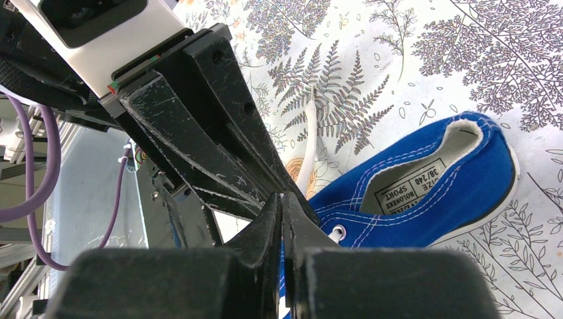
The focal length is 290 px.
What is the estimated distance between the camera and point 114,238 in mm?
473

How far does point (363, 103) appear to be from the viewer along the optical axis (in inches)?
9.72

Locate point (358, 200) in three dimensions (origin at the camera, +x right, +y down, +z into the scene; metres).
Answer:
(0.045, 0.023, 0.175)

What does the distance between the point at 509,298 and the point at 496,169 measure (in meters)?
0.082

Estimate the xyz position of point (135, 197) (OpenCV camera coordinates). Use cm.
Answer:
(-24.1, 5.5, 46.1)

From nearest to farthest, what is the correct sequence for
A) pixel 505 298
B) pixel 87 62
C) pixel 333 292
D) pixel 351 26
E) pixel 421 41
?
pixel 333 292 → pixel 87 62 → pixel 505 298 → pixel 421 41 → pixel 351 26

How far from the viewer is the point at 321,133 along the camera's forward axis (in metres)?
0.268

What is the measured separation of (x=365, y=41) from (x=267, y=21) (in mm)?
149

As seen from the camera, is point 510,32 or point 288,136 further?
point 288,136

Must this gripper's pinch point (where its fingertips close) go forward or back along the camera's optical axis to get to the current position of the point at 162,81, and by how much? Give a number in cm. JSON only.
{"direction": "back", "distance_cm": 2.1}

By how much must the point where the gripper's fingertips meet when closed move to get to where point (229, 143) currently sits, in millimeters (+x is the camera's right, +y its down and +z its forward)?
(-32, -30, 21)

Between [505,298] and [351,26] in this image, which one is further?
[351,26]

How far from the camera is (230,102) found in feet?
0.503

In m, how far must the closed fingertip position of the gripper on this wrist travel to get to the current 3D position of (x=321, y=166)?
0.116

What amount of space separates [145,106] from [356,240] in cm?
12.9

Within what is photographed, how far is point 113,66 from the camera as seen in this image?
133 millimetres

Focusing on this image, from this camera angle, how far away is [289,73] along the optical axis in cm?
31.1

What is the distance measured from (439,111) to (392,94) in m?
0.040

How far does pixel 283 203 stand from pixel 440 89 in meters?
0.160

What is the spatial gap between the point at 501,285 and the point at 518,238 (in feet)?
0.096

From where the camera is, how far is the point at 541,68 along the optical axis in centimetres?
17.6

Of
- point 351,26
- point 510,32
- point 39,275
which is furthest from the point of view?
point 39,275

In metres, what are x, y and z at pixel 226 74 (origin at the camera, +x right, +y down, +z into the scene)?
(-0.030, -0.046, 0.150)

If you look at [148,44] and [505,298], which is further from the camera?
[505,298]

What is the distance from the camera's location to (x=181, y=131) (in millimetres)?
140

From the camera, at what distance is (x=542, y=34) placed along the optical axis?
18.0 cm

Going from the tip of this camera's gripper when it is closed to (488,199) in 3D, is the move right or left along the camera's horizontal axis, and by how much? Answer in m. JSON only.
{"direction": "right", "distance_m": 0.105}
